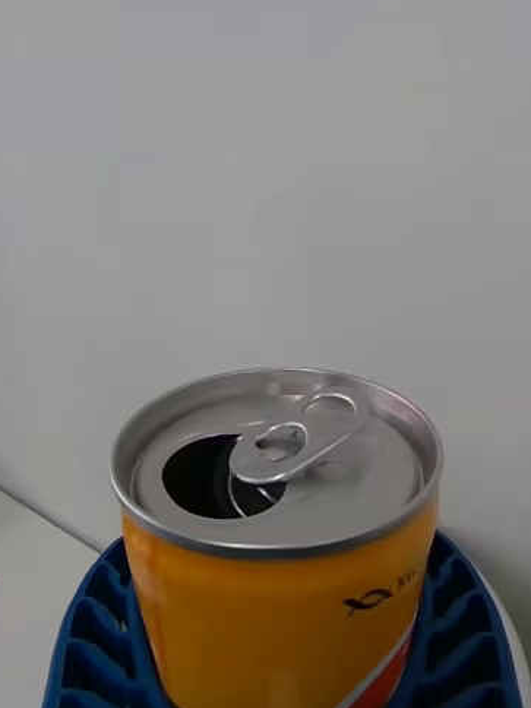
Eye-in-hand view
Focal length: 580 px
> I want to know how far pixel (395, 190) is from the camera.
24 centimeters
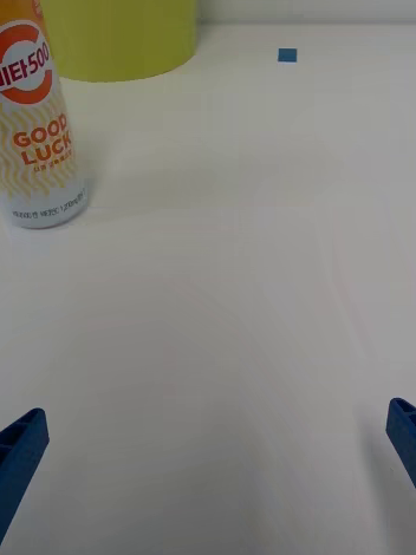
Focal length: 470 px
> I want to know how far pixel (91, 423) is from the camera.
18 centimeters
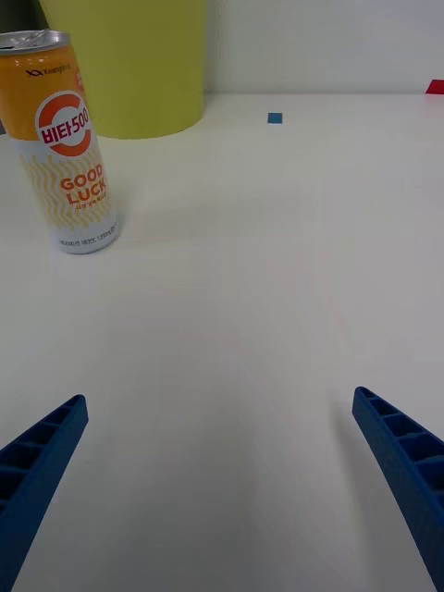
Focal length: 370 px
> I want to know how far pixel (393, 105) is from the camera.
50 centimeters
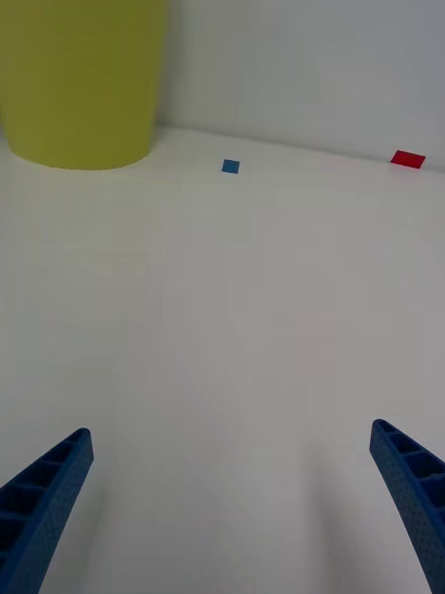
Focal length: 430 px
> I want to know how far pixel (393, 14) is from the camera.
50 centimeters
